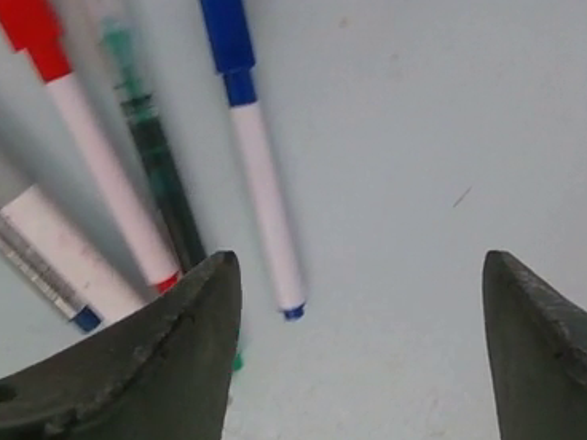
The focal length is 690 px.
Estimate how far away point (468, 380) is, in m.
0.25
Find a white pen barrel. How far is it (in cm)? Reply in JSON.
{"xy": [248, 121], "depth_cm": 20.4}
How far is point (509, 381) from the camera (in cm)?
12.0
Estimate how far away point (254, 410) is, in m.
0.24
